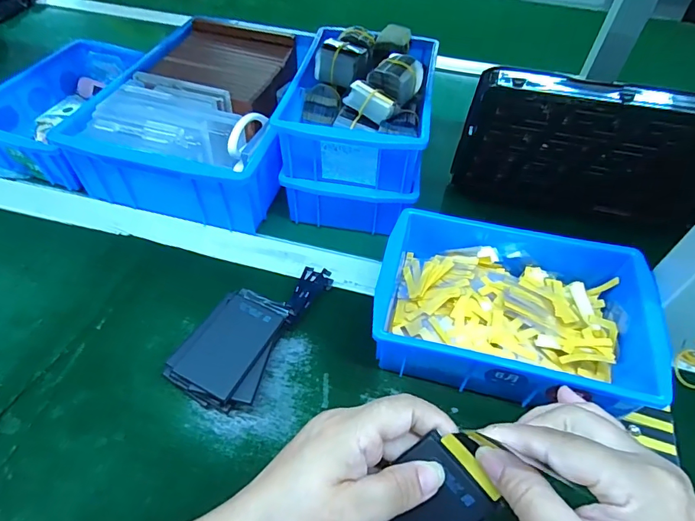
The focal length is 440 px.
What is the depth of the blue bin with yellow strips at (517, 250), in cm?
35.8
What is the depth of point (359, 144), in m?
0.394
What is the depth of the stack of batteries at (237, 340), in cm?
35.9
